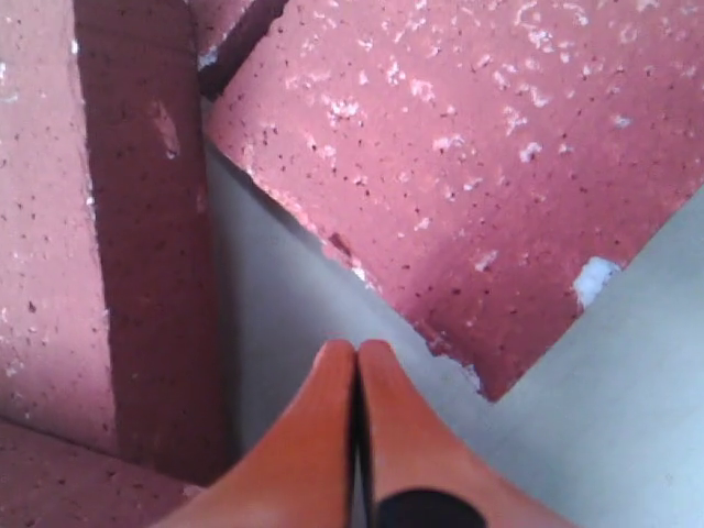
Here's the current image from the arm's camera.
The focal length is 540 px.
**Question:** Say the depth of point column 78, row 503. Give it in mm. A rough figure will do. Digits only.
**Answer:** 117

**Question:** Point column 620, row 83 or point column 169, row 73: which one is nearer the camera?
**Answer:** point column 620, row 83

**Question:** If you measured from the camera, how much farther would point column 625, row 273 be than point column 155, row 131? Give it in mm. A rough figure will do. Digits only.
**Answer:** 24

